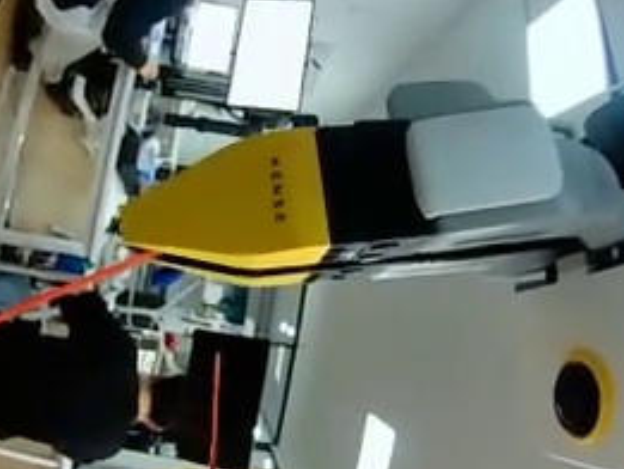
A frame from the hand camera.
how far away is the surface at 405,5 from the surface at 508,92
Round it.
Around 4 feet.
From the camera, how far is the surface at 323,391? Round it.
Depth: 17 feet.
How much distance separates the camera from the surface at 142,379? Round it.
Looks like 5 feet.
